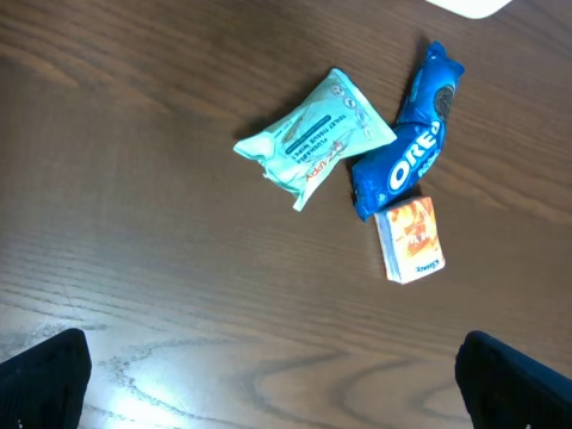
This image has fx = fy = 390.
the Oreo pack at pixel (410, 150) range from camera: 36.3 cm.
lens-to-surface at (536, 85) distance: 45.5 cm.
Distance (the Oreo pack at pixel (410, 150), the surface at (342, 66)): 10.3 cm.
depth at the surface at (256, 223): 34.8 cm.
